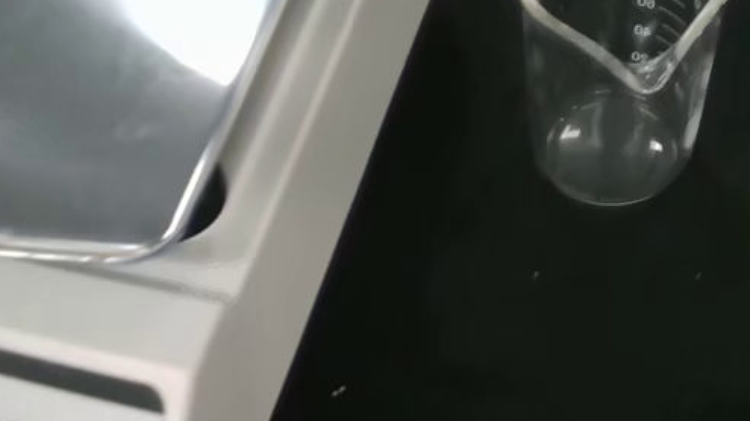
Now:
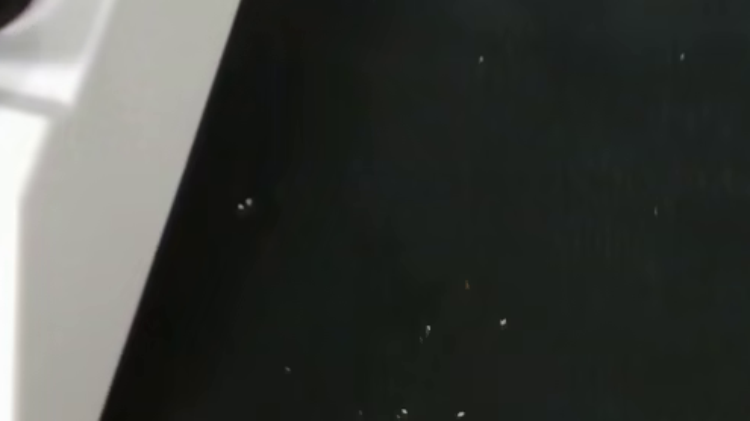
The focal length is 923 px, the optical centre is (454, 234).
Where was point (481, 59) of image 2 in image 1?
[534, 275]
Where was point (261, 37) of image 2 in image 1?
[355, 256]
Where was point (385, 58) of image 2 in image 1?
[457, 273]
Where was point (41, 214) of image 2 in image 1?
[206, 379]
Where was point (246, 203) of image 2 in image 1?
[339, 390]
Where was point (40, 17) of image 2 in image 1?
[217, 229]
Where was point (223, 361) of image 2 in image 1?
out of view
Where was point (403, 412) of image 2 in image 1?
out of view
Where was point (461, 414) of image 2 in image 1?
out of view
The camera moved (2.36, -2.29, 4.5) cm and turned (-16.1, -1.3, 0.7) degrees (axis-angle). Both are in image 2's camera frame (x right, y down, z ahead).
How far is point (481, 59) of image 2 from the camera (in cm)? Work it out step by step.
Match in image 1: (534, 275)
Lens distortion: small
With the camera's turn undone = (534, 275) rotated by (16.1, 1.3, -0.7) degrees = (557, 10)
Shift in x = 557 − 481 = 76 px
Pixels from centre = 557 − 454 = 103 px
Depth = (focal length × move right − pixels from centre × move ahead) / shift = (923 × 2.36 − 103 × 4.5) / 76 = (2178.28 − 463.5) / 76 = 1714.78 / 76 = 22.6 cm
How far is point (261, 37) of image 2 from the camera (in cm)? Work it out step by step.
Match in image 1: (355, 256)
Lens distortion: small
With the camera's turn undone = (355, 256) rotated by (16.1, 1.3, -0.7) degrees = (372, -7)
Shift in x = 372 − 261 = 111 px
Pixels from centre = 372 − 454 = -82 px
Depth = (focal length × move right − pixels from centre × move ahead) / shift = (923 × 2.36 − (-82) × 4.5) / 111 = (2178.28 − (-369)) / 111 = 2547.28 / 111 = 22.9 cm
